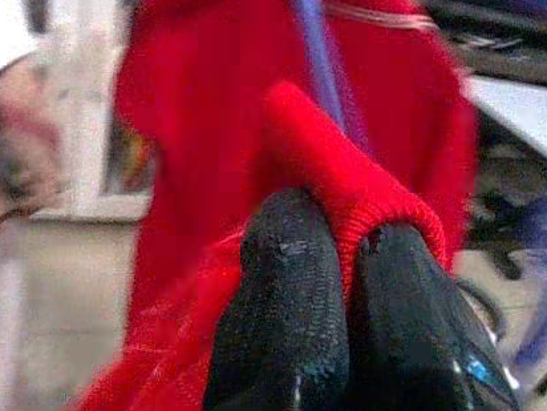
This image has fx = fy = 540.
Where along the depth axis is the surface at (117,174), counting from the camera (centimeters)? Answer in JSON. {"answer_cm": 117.6}
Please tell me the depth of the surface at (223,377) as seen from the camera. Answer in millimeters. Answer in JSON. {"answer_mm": 63}
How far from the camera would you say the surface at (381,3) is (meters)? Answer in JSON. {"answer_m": 0.432}
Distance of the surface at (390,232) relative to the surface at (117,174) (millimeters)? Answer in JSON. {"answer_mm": 1162}
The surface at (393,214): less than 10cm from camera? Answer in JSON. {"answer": true}
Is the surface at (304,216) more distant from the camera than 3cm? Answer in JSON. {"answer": true}
